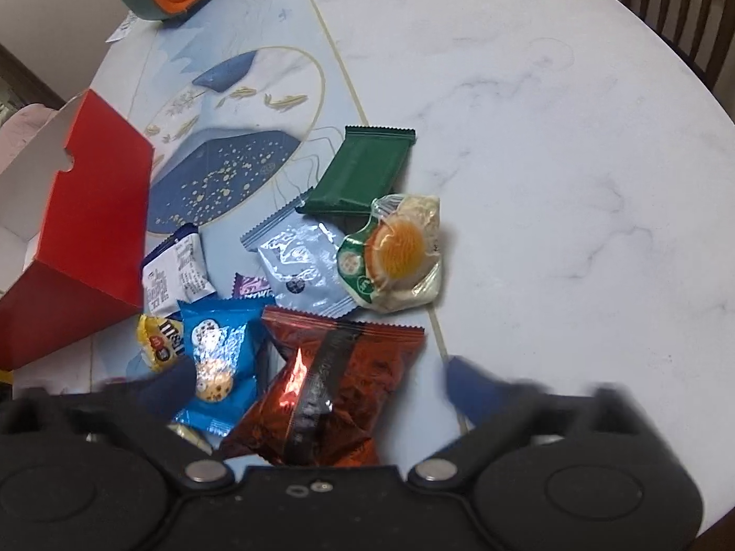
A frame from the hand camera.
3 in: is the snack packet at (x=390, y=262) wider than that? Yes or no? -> No
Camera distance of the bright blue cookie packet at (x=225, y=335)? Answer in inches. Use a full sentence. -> Looking through the camera, the bright blue cookie packet at (x=225, y=335) is about 9 in away.
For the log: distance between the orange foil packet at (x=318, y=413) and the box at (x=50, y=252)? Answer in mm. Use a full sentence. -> The orange foil packet at (x=318, y=413) and the box at (x=50, y=252) sit about 208 mm from each other.
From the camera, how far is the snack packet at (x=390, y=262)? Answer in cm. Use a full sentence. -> Measured from the camera, the snack packet at (x=390, y=262) is 19 cm away.
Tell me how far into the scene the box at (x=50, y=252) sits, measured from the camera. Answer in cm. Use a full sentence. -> In camera coordinates, the box at (x=50, y=252) has a depth of 22 cm.
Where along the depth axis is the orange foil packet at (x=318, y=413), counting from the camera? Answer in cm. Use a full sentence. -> From the viewpoint of this photo, the orange foil packet at (x=318, y=413) is 14 cm away.
